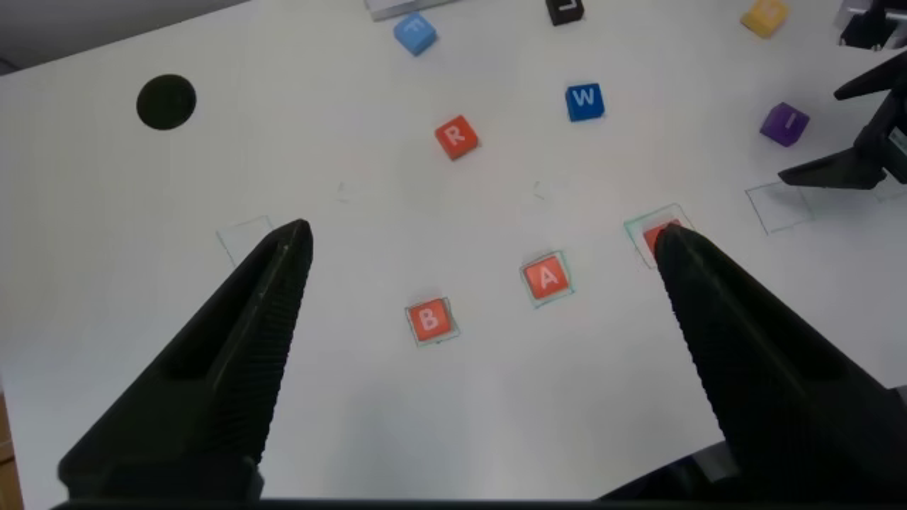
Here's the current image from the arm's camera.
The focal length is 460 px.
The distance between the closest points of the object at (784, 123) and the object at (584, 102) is 5.9 inches.
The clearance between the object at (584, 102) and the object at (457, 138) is 3.6 inches.
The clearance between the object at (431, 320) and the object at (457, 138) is 5.1 inches.
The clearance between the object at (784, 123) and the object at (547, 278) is 9.0 inches.
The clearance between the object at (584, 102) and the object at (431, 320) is 8.3 inches.
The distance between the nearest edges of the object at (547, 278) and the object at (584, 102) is 5.0 inches.
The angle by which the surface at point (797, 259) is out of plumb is 90°.
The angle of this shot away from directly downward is 10°.
